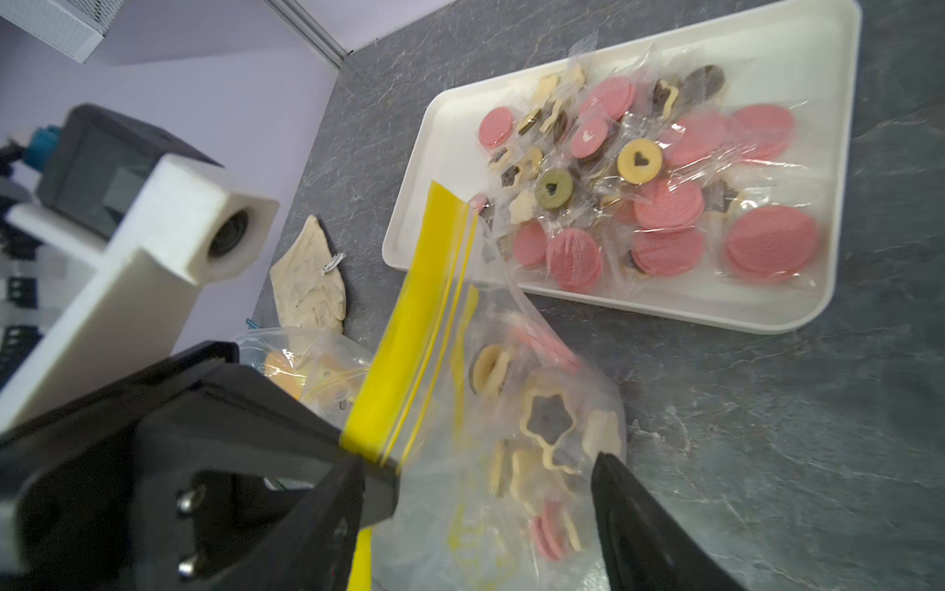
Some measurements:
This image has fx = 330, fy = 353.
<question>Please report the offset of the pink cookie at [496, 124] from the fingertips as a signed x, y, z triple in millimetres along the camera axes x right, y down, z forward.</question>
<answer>(25, -224, 283)</answer>
